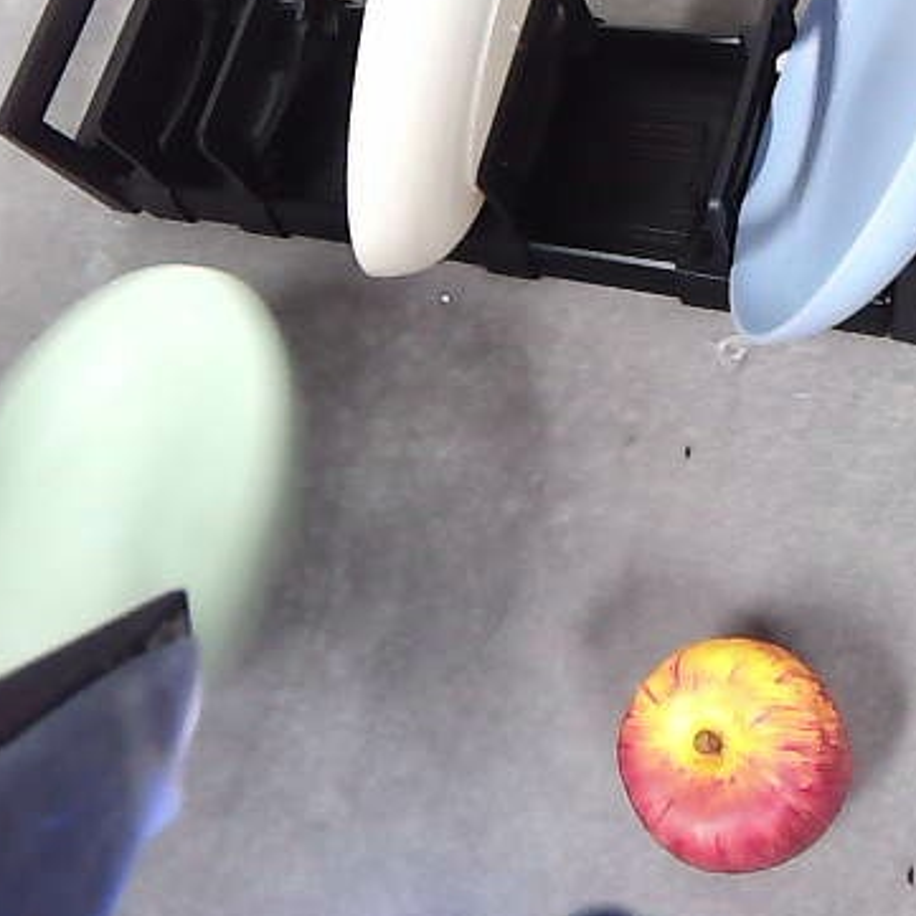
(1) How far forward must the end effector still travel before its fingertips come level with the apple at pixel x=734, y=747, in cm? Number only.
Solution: 16.9
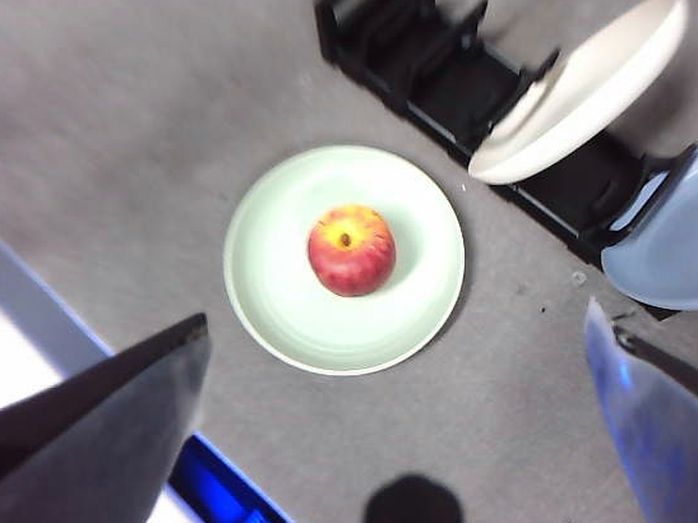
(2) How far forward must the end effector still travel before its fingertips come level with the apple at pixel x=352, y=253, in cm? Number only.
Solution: 28.2
